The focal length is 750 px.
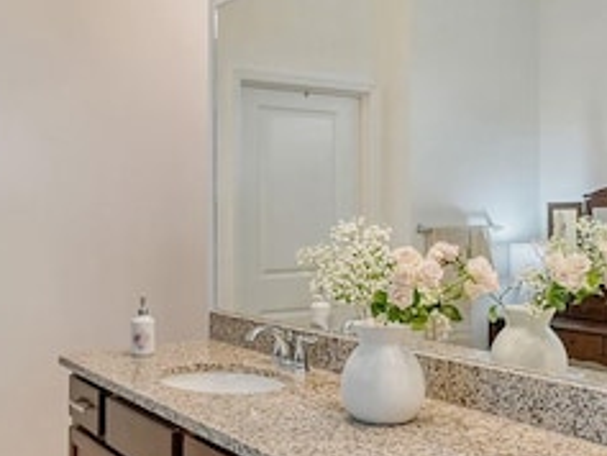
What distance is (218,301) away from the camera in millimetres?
2667

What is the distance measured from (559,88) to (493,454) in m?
0.77

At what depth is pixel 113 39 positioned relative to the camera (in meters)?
3.16

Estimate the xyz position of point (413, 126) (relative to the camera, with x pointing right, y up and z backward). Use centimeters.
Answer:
(27, 27, -199)

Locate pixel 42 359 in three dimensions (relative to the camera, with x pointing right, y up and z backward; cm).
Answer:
(-111, -55, -302)

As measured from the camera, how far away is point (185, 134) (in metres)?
3.37

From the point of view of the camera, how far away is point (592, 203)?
1.60m

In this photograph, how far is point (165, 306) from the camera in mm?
3321

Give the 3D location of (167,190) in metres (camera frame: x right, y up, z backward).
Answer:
(-0.63, 0.17, -3.33)

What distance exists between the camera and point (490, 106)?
70.8 inches

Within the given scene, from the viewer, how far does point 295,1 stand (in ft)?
7.71

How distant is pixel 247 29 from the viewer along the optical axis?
8.34 ft

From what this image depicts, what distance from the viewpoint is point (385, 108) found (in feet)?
6.80

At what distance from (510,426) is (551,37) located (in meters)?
0.83

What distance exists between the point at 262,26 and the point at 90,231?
48.1 inches

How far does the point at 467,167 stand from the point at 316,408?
0.68m

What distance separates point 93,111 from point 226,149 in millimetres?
832

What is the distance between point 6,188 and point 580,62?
2201 millimetres
